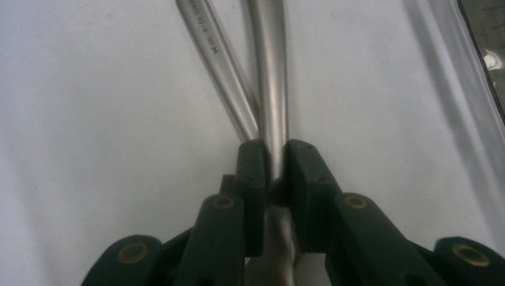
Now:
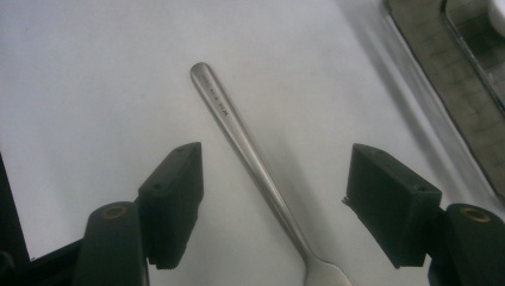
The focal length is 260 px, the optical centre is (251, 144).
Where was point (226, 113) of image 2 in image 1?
[216, 51]
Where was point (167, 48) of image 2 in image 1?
out of view
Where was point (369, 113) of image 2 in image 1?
[395, 74]
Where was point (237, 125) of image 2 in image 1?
[230, 69]
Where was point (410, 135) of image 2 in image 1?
[439, 106]
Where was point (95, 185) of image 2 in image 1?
[34, 125]
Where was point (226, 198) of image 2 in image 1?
[207, 159]
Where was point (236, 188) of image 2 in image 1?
[221, 148]
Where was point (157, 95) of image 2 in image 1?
[128, 17]
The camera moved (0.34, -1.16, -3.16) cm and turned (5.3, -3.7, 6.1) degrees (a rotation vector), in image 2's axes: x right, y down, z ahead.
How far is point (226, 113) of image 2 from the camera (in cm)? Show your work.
Match in image 1: (216, 51)
Lens distortion: small
Without the rotation = (216, 51) rotated by (-5.3, 3.7, -6.1) degrees = (226, 81)
Parallax in y = 81 - 113 = -32 px
Pixels from centre = 81 - 144 = -63 px
Depth = (focal length * move down - pixels from centre * move ahead) / parallax = (260 * (-1.16) - (-63) * (-3.16)) / (-32) = (-301.6 - 199.08) / (-32) = -500.68 / (-32) = 15.6 cm
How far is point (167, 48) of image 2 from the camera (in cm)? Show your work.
Match in image 1: out of view, so can't triangulate
Estimated depth: about 16.1 cm
